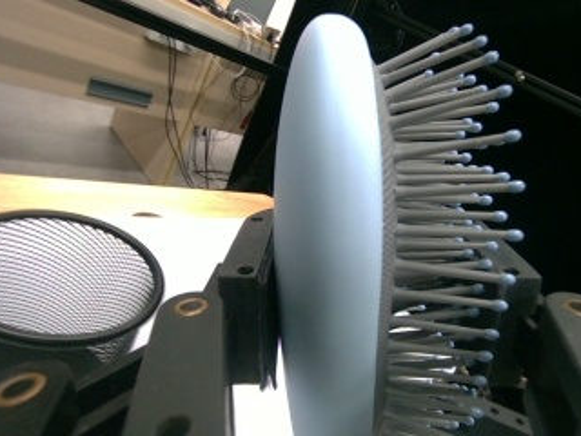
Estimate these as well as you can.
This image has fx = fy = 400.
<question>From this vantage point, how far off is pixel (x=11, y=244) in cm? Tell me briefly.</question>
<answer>Pixel (x=11, y=244) appears at a camera distance of 19.6cm.</answer>
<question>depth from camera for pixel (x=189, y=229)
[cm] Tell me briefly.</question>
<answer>Pixel (x=189, y=229) lies at roughly 43.9cm from the camera.</answer>
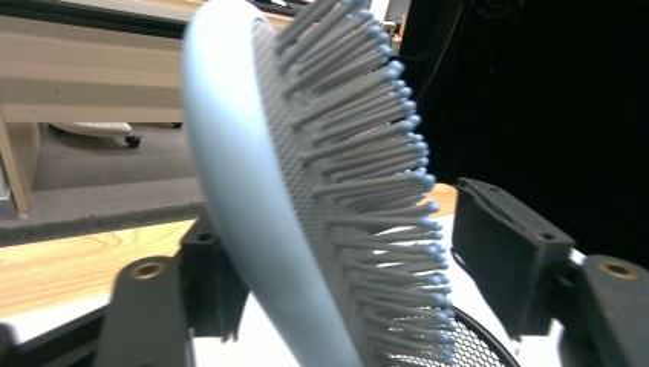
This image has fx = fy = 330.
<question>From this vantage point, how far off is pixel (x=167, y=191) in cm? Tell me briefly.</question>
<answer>Pixel (x=167, y=191) appears at a camera distance of 137.4cm.</answer>
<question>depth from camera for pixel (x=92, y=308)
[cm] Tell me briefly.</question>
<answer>Pixel (x=92, y=308) lies at roughly 22.5cm from the camera.</answer>
